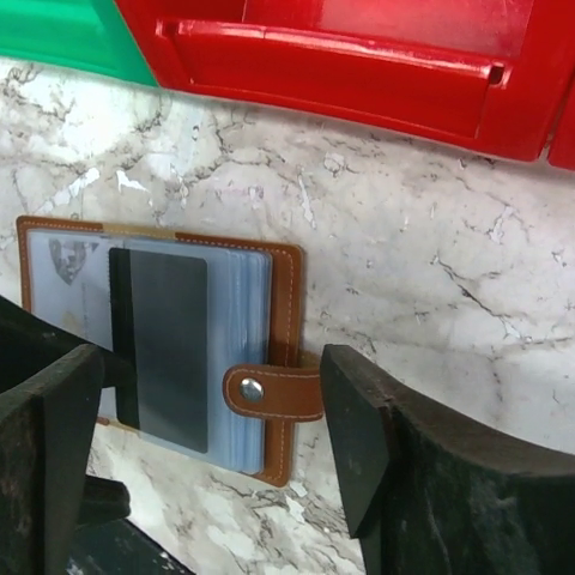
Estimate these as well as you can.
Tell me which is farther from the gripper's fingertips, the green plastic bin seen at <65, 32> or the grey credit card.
green plastic bin

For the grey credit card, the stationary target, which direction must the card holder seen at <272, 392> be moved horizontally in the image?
left

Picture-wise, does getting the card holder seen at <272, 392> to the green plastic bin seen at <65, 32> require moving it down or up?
up

